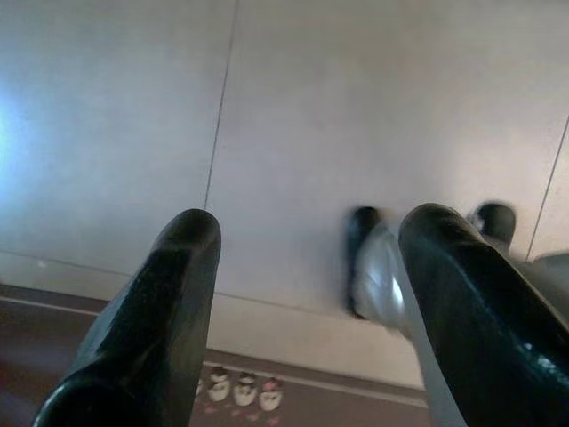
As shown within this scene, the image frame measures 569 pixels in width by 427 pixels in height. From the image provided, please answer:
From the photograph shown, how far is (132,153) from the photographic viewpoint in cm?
64.0

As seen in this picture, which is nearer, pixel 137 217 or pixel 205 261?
pixel 205 261

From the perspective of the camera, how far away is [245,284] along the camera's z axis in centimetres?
64.7

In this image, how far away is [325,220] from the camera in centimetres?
62.5

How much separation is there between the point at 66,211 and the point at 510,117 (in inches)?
31.42

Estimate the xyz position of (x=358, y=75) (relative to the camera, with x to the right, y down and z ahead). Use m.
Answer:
(0.118, -0.224, 0.589)

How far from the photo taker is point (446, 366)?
7.7 centimetres

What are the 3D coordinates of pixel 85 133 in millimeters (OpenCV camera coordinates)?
(-359, -137, 633)

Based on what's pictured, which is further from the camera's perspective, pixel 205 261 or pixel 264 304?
pixel 264 304

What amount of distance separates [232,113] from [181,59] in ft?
0.432

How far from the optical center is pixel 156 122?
25.04 inches

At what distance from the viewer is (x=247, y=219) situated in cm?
63.1

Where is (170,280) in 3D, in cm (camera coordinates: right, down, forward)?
(-2.2, 1.3, 6.6)

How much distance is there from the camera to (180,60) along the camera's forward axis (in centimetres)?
62.5

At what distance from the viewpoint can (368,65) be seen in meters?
0.587

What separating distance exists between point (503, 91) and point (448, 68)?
10.1cm

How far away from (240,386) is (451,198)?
507 mm

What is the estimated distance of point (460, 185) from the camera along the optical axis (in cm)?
61.0

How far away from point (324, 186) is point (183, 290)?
56.2cm

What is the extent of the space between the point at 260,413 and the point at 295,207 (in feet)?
1.264

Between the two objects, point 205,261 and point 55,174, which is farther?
point 55,174
